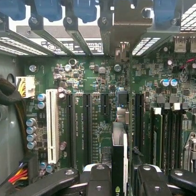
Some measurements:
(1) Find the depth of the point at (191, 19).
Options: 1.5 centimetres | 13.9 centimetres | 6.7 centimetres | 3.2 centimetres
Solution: 13.9 centimetres
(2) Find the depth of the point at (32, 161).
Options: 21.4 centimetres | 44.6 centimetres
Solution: 21.4 centimetres
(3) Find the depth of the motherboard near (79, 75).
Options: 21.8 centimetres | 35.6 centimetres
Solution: 21.8 centimetres
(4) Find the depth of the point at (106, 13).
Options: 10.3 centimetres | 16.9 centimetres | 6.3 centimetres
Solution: 10.3 centimetres
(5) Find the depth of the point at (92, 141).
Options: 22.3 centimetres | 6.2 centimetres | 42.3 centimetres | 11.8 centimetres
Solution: 22.3 centimetres
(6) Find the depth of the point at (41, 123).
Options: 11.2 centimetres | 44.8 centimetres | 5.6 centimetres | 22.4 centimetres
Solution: 22.4 centimetres
